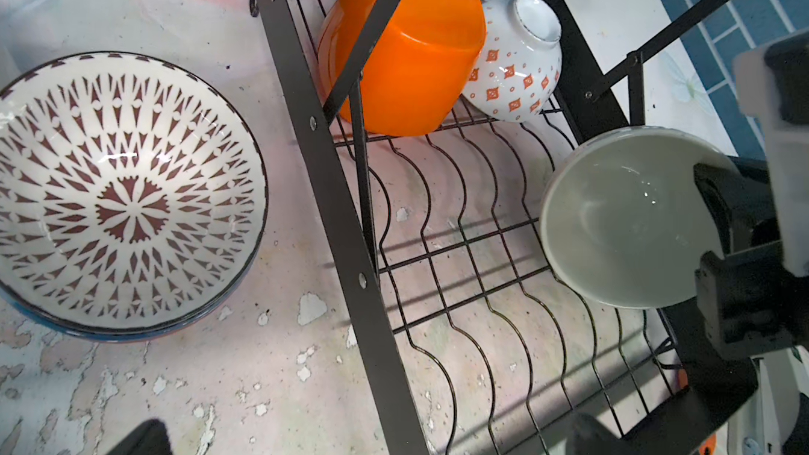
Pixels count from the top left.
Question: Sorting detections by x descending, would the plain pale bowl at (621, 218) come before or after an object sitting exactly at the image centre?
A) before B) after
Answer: A)

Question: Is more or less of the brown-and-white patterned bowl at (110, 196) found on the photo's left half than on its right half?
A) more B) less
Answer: A)

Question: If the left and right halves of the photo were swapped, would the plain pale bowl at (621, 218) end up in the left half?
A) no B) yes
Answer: B)

